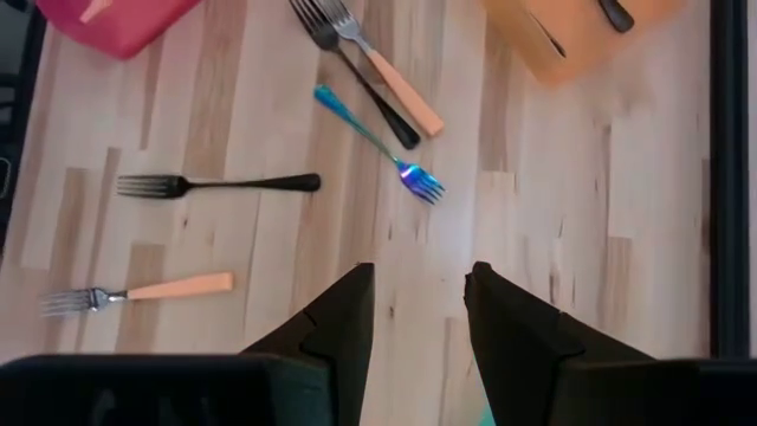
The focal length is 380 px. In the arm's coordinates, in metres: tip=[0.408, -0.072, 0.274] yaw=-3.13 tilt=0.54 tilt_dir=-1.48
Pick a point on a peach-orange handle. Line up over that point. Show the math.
Peach-orange handle: at (408, 96)
Where the gripper would land: (405, 284)
Error right in the picture ≈ 0.005 m
Error up in the picture ≈ 0.189 m
Picture right, in the arm's axes = (cos(yaw), sin(yaw)) = (cos(-3.13), sin(-3.13)) = (-1.000, -0.012)
Picture up, in the arm's axes = (-sin(yaw), cos(yaw)) = (0.012, -1.000)
Move = error right × picture right + error up × picture up = 0.005 × (-1.000, -0.012) + 0.189 × (0.012, -1.000) = (-0.003, -0.189) m
New position = tip + move = (0.408, -0.072) + (-0.003, -0.189) = (0.405, -0.261) m
Length of the move = √((-0.003)² + (-0.189)²) = 0.189 m
Lined up before the move (within 0.02 m)? 0.189 ≥ 0.02, so no
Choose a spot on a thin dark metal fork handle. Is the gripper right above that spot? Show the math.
Thin dark metal fork handle: at (408, 136)
Where the gripper would land: (405, 284)
Error right in the picture ≈ 0.006 m
Error up in the picture ≈ 0.148 m
Picture right, in the arm's axes = (cos(yaw), sin(yaw)) = (cos(-3.13), sin(-3.13)) = (-1.000, -0.012)
Picture up, in the arm's axes = (-sin(yaw), cos(yaw)) = (0.012, -1.000)
Move = error right × picture right + error up × picture up = 0.006 × (-1.000, -0.012) + 0.148 × (0.012, -1.000) = (-0.004, -0.148) m
New position = tip + move = (0.408, -0.072) + (-0.004, -0.148) = (0.404, -0.220) m
Length of the move = √((-0.004)² + (-0.148)²) = 0.148 m
Lined up (within 0.02 m)? 0.148 ≥ 0.02, so no
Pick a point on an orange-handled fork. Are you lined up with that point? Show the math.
Orange-handled fork: at (77, 301)
Where the gripper would land: (405, 284)
Error right in the picture ≈ -0.340 m
Error up in the picture ≈ -0.019 m
Picture right, in the arm's axes = (cos(yaw), sin(yaw)) = (cos(-3.13), sin(-3.13)) = (-1.000, -0.012)
Picture up, in the arm's axes = (-sin(yaw), cos(yaw)) = (0.012, -1.000)
Move = error right × picture right + error up × picture up = -0.340 × (-1.000, -0.012) + (-0.019) × (0.012, -1.000) = (0.340, 0.023) m
New position = tip + move = (0.408, -0.072) + (0.340, 0.023) = (0.748, -0.049) m
Length of the move = √(0.340² + 0.023²) = 0.341 m
Lined up (within 0.02 m)? 0.341 ≥ 0.02, so no
